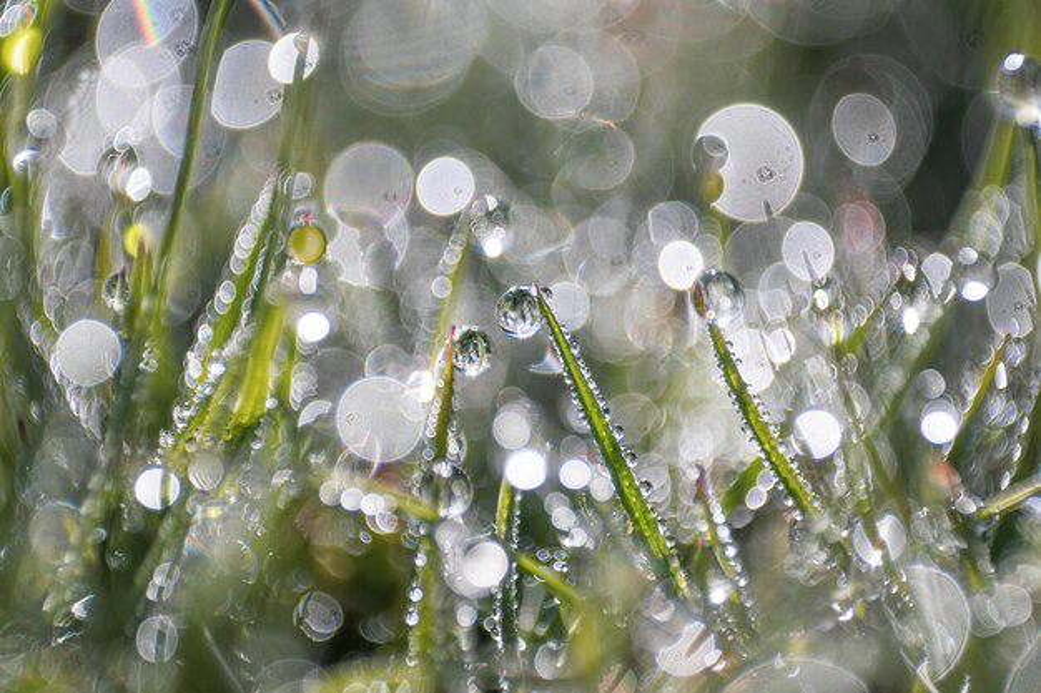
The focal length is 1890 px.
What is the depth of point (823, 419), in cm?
8.8
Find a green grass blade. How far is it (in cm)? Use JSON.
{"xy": [614, 454], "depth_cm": 7.9}
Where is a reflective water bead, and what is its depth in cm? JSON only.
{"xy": [1020, 87], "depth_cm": 9.6}
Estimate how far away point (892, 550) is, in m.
0.08
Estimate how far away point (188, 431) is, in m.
0.09
